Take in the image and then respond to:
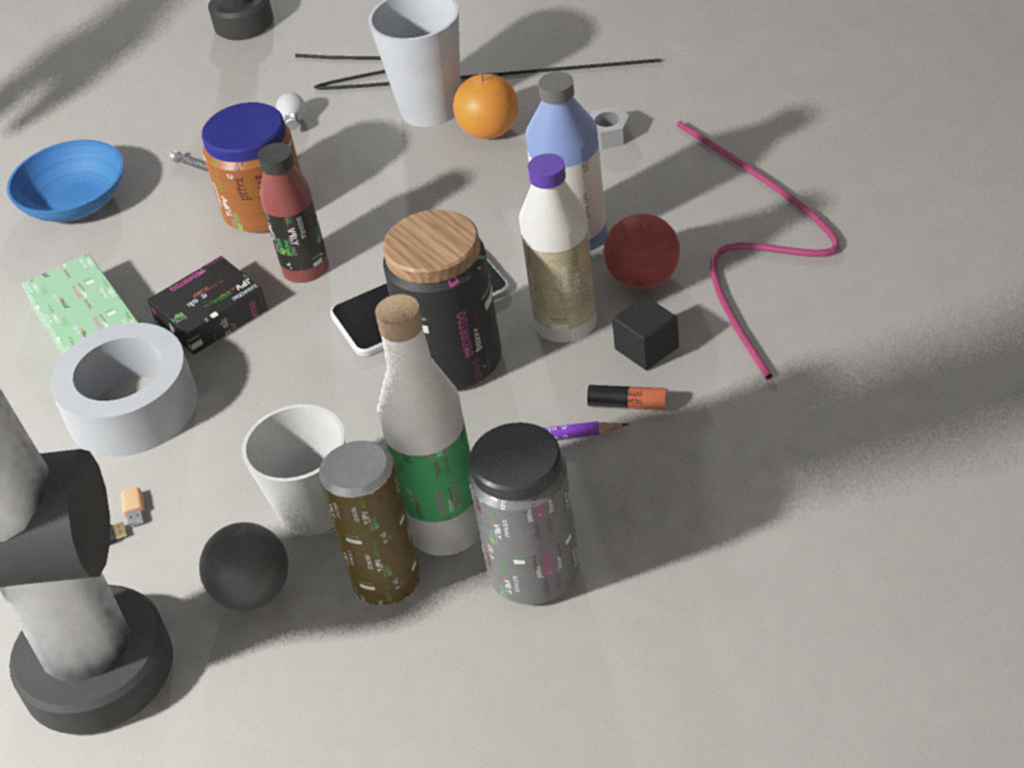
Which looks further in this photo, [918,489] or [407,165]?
[407,165]

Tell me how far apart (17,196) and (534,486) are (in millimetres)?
753

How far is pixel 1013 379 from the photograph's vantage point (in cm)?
128.6

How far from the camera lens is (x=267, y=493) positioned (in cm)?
122.0

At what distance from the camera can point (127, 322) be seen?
1410 millimetres

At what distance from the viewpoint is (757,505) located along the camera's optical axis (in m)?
1.224

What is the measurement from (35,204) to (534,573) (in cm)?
73.7

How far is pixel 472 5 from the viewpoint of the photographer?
1777 millimetres

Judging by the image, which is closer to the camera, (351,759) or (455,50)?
(351,759)

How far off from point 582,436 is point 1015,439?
34.0 centimetres

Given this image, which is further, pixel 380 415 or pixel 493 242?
pixel 493 242

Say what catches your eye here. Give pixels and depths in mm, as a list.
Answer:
- battery (627, 397): 1299 mm
- bottle (291, 216): 1418 mm

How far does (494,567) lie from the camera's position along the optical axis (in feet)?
3.811

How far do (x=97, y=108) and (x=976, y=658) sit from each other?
3.608ft

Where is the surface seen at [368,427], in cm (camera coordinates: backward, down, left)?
(-133.1, 3.6, 12.0)

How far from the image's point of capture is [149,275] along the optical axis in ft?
4.943

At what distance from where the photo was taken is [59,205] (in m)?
1.595

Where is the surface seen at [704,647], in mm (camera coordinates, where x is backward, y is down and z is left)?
(-1138, 189, -138)
